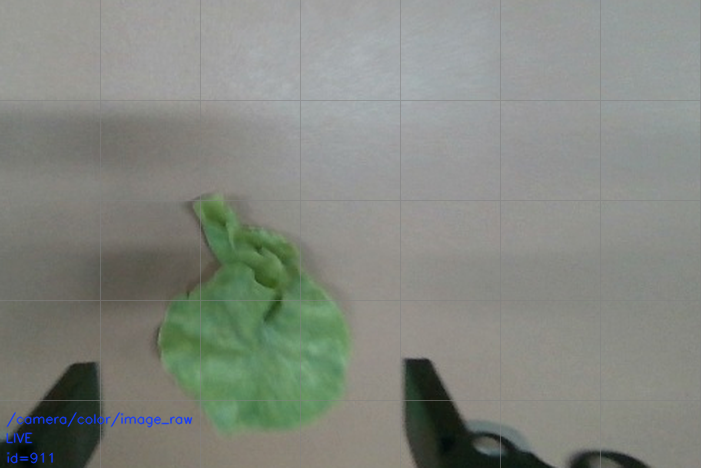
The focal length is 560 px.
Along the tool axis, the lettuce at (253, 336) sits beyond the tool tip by 14.9 cm.
